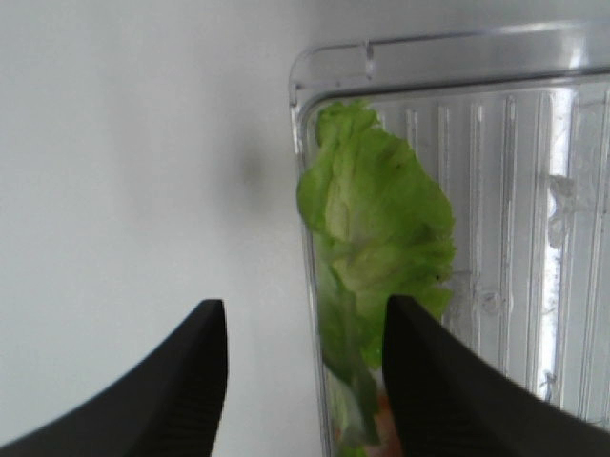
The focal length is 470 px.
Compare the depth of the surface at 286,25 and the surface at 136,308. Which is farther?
the surface at 136,308
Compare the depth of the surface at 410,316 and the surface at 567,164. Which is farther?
the surface at 567,164
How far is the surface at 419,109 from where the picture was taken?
16.4 cm
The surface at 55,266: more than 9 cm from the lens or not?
yep
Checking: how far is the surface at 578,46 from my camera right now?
15.8 cm
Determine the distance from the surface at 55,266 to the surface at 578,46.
20.2 cm
